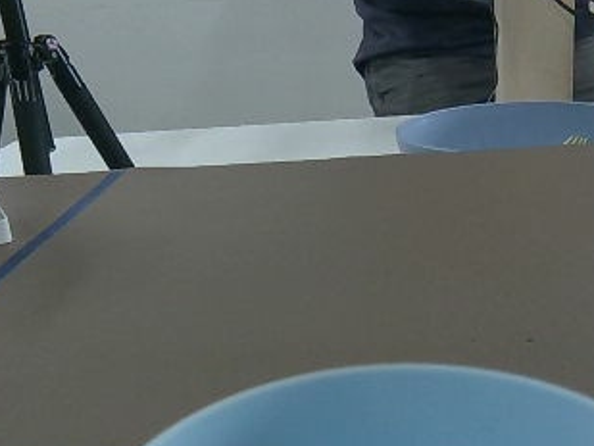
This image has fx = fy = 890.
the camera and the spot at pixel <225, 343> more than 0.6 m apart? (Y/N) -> N
